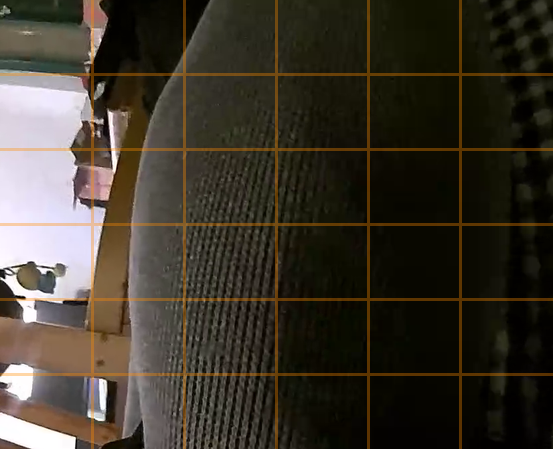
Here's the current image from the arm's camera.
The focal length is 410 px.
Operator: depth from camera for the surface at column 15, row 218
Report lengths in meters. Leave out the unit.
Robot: 2.15
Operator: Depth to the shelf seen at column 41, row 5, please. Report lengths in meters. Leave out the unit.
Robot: 1.59
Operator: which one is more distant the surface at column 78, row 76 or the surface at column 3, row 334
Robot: surface at column 78, row 76
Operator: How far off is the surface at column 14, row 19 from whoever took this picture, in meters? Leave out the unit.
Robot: 1.64
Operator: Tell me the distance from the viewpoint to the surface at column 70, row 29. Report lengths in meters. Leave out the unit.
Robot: 1.77
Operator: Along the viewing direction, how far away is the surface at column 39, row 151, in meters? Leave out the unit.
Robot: 2.18
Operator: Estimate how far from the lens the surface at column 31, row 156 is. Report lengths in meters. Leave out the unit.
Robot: 2.16
